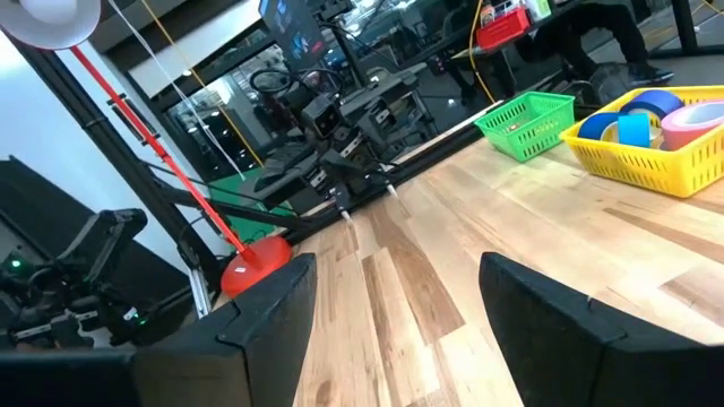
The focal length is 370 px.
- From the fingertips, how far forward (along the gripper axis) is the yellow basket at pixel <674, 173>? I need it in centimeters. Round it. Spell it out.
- Twenty-one centimetres.
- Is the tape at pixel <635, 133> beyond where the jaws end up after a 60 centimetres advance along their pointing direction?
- No.
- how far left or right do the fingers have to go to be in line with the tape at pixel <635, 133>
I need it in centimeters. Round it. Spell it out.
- Right by twenty-five centimetres.
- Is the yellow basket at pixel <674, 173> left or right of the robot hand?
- Right.
